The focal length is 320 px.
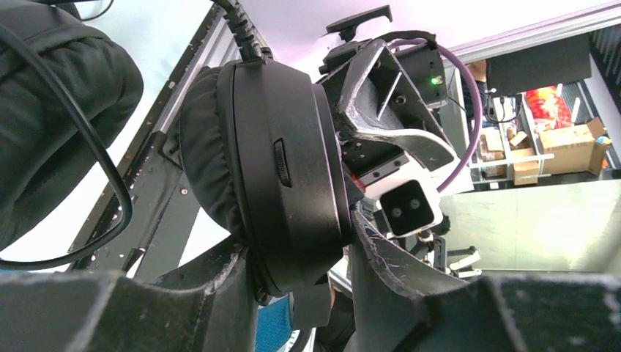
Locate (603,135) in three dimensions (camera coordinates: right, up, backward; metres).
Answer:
(2.722, 0.386, -2.915)

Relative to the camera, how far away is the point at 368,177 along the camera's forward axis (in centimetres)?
26.2

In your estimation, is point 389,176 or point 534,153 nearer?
point 389,176

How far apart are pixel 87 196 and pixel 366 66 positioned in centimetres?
37.5

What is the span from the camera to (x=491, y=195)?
3452 mm

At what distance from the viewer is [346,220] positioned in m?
0.125

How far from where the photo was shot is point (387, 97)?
0.188 m

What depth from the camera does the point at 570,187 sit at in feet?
10.366

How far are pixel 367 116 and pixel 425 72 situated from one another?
5.24 inches

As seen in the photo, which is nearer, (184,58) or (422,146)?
(422,146)

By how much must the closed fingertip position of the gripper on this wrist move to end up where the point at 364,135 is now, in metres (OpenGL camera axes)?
(0.029, 0.039, -0.013)

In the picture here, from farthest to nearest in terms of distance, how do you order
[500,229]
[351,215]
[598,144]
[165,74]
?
[500,229], [598,144], [165,74], [351,215]

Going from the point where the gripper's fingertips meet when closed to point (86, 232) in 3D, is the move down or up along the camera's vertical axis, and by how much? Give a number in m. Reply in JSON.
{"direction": "down", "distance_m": 0.049}

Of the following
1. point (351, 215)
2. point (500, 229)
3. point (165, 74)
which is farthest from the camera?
point (500, 229)

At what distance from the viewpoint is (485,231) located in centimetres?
364.8

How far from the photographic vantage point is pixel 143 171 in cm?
44.3

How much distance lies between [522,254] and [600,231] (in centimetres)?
75.2

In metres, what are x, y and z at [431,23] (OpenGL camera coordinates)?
(0.244, 0.313, -0.641)

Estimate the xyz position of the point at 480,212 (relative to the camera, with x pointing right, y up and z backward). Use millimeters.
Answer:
(1911, -407, -3576)

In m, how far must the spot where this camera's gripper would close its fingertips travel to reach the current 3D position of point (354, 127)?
0.048

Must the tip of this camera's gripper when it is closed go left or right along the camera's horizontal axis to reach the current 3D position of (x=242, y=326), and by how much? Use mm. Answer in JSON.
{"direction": "left", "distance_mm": 20}

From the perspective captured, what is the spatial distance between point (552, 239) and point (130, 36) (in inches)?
167.74

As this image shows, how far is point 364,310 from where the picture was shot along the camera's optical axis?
10.8cm

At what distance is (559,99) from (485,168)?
3.438ft

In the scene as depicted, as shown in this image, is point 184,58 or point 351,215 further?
point 184,58

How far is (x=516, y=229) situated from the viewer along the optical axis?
3.523 metres

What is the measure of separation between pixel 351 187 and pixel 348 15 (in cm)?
53.0
